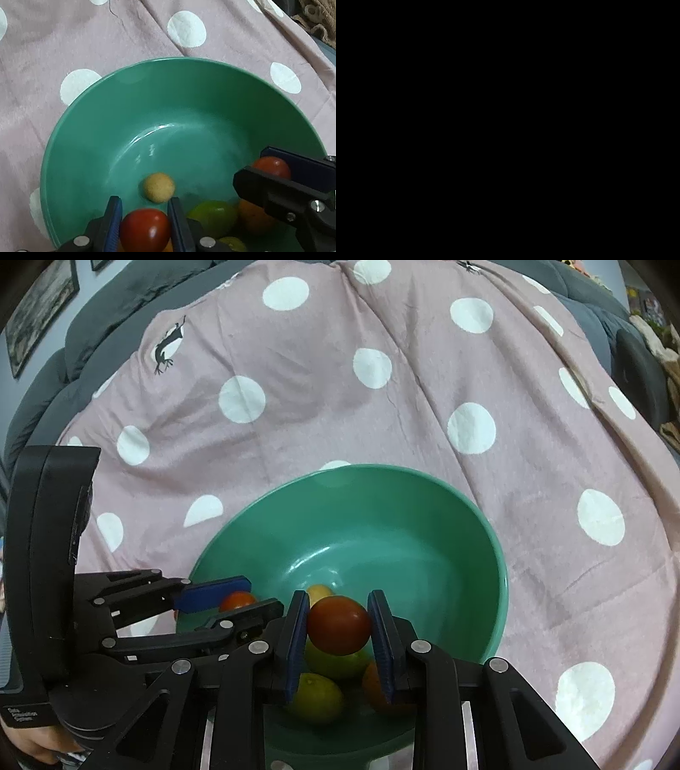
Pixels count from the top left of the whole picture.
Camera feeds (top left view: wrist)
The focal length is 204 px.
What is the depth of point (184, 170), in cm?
19.7
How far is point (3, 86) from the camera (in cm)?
21.7
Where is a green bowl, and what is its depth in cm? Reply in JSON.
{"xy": [87, 148], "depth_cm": 15.8}
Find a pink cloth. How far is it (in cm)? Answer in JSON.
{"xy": [30, 51], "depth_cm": 22.9}
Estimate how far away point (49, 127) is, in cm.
23.7
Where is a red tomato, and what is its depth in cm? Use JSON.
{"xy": [145, 233], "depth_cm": 9.7}
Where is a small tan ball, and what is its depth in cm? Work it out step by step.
Position in the image: (158, 187)
Opposite edges: (142, 190), (175, 185)
Size in the image = sqrt((175 - 142)^2 + (190 - 185)^2) = 33 px
True size ≈ 2.9 cm
Depth = focal length * true size / size in the image = 204 * 2.9 / 33 = 17.9 cm
